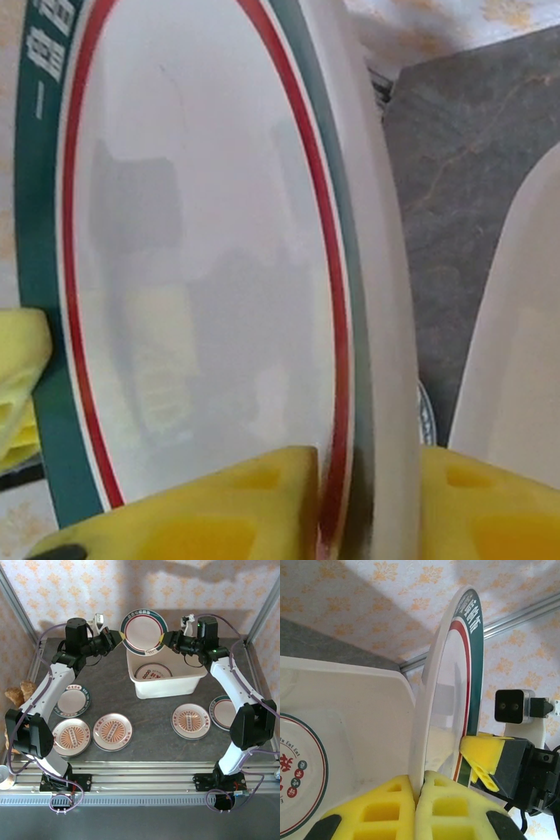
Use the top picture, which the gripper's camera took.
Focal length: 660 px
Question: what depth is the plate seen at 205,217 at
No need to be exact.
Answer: Around 6 inches

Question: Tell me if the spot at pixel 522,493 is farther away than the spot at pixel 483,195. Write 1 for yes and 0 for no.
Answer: 0

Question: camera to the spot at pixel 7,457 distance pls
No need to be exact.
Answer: Around 9 inches

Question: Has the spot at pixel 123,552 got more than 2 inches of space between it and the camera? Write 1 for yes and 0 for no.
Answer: 1

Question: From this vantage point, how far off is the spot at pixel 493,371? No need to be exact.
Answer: Around 10 inches

